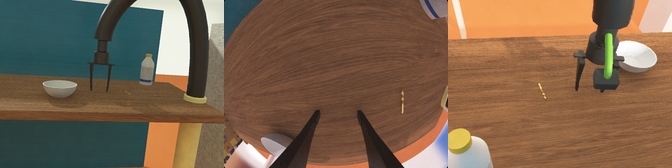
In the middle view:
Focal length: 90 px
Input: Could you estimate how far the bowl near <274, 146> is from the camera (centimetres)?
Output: about 15.8 centimetres
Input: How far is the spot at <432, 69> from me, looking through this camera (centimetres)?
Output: about 10.5 centimetres
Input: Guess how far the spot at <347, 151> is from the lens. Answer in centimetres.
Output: about 17.3 centimetres
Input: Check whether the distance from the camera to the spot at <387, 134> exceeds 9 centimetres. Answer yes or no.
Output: yes
